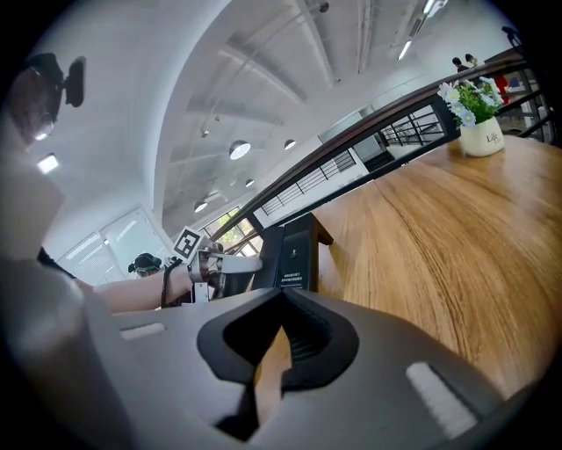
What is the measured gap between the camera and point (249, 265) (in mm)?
233

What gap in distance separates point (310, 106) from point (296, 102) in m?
0.41

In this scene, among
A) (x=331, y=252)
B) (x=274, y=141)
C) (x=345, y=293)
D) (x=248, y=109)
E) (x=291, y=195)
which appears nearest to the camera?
(x=345, y=293)

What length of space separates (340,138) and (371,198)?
11.07 inches

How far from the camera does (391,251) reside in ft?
0.60

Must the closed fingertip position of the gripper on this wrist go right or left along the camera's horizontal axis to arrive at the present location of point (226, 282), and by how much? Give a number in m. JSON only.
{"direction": "left", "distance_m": 0.114}

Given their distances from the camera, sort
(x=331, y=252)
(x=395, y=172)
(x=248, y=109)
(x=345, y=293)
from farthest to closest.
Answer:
(x=248, y=109) → (x=395, y=172) → (x=331, y=252) → (x=345, y=293)

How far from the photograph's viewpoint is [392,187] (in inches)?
12.70

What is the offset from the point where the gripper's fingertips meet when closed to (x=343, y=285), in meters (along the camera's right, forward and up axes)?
(0.106, 0.092, -0.047)

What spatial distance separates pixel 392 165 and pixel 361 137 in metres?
0.17

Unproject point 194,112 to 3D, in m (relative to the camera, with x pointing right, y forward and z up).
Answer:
(-1.587, 1.677, 1.976)

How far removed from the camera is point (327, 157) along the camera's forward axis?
51.5 centimetres

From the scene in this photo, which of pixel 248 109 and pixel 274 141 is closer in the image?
pixel 248 109

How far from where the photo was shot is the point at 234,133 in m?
2.80

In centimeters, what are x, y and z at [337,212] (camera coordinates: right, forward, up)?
(18.5, 44.2, 4.2)

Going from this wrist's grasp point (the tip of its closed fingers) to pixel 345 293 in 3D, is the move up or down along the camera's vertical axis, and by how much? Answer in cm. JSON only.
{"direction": "down", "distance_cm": 5.4}

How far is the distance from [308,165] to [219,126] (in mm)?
2993

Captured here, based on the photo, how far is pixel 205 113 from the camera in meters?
1.84

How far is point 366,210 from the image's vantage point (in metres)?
0.33

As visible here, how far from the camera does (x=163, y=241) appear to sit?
5.987 ft

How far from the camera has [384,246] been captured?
0.20 metres

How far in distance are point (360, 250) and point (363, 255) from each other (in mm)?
15

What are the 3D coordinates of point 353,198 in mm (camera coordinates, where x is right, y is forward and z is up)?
(253, 450, 96)

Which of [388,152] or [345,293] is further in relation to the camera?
[388,152]

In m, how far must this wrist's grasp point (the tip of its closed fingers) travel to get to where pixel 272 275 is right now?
0.13

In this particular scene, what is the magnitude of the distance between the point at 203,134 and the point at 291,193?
341.5 cm

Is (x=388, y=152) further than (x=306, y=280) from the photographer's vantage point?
Yes
